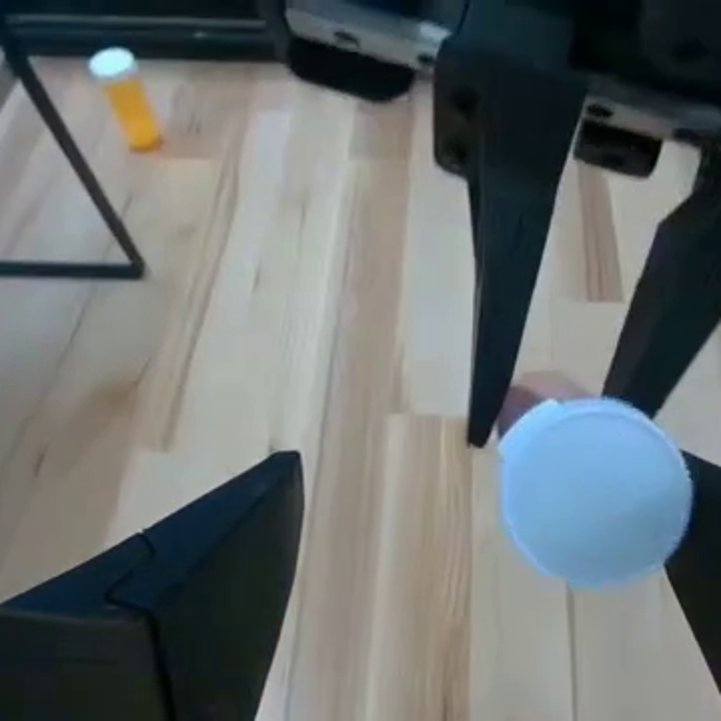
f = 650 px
<question>In a depth map where nearer surfaces are rendered brighter, which of the white cap @ (597, 487) or the orange medicine bottle @ (113, 67) would appear brighter?</question>
<answer>the white cap</answer>
<question>If the arm picks up objects in order from the left of the image to the right, which does it grab first, the white cap @ (597, 487) or the orange medicine bottle @ (113, 67)?</question>
<answer>the orange medicine bottle</answer>
<question>From the camera's spot, on which side of the orange medicine bottle @ (113, 67) should I tell someone to look for the white cap @ (597, 487), left or right?</question>
<answer>right</answer>
<question>When rendering a z-buffer whose values increase with distance from the camera, which has the larger value, the orange medicine bottle @ (113, 67) or the white cap @ (597, 487)?</question>
<answer>the orange medicine bottle</answer>
